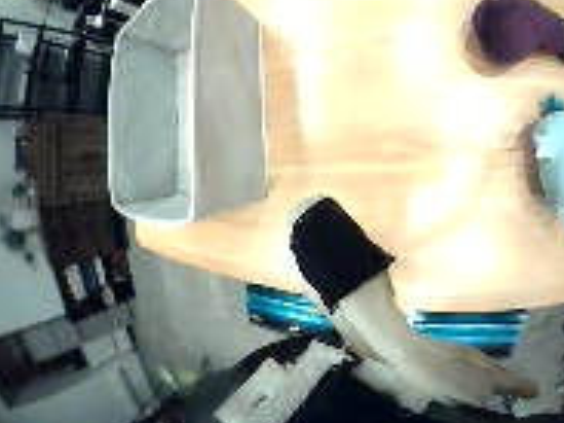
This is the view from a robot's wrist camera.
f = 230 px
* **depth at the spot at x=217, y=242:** 18.7 inches
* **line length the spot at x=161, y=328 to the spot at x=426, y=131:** 113.2 inches
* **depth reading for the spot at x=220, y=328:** 69.1 inches
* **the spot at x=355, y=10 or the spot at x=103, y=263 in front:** The spot at x=355, y=10
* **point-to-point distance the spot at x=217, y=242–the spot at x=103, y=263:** 97.5 inches
